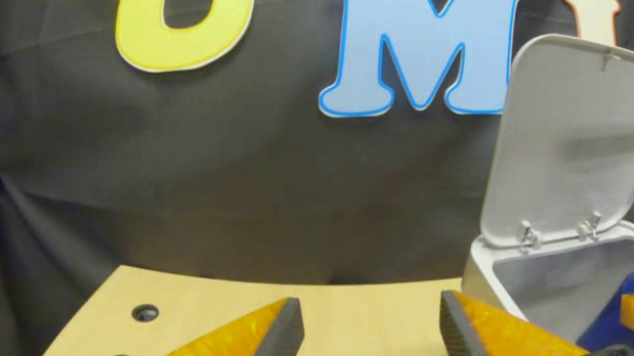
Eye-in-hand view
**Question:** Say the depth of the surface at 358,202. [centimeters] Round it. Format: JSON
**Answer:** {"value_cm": 52}

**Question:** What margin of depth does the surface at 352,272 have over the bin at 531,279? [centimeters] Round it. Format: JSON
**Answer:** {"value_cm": 35}

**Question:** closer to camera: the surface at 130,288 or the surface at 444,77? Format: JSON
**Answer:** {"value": "surface at 444,77"}

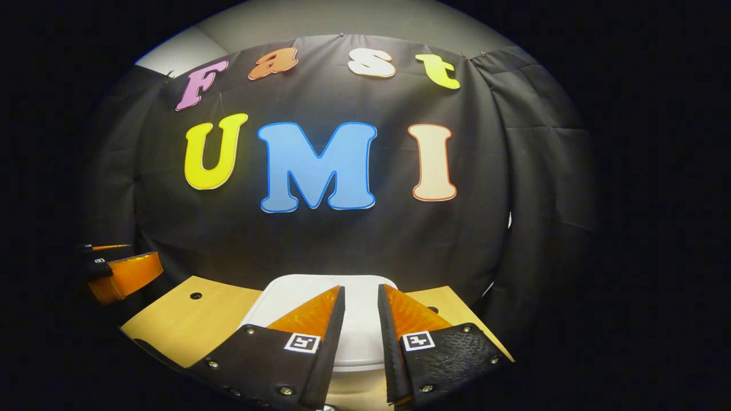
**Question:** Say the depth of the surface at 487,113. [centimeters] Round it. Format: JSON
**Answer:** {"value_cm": 55}

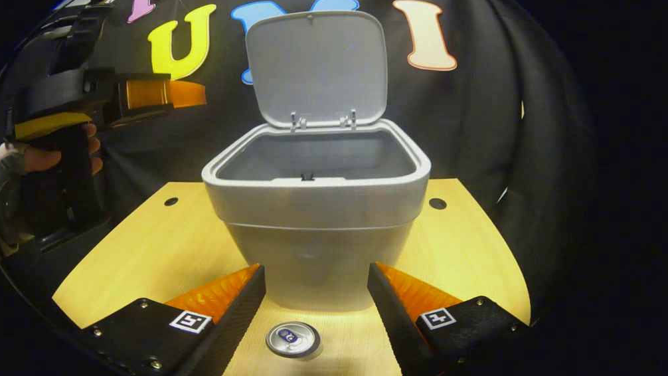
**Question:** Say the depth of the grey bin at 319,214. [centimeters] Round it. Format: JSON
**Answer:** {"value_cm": 14}

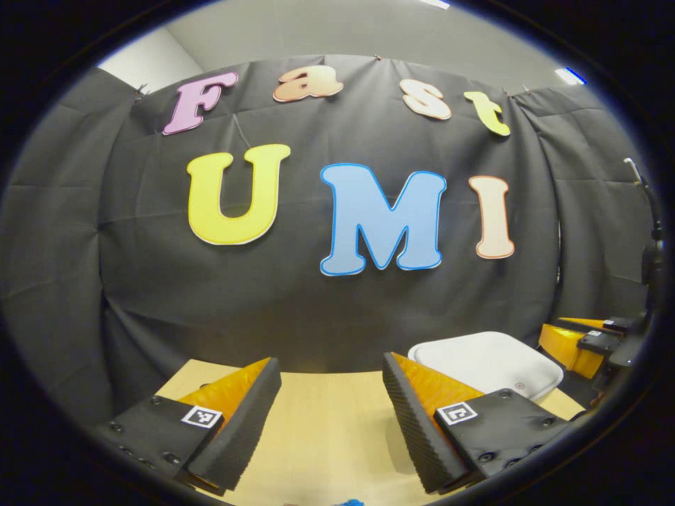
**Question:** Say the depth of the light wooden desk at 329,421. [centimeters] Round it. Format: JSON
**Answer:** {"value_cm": 38}

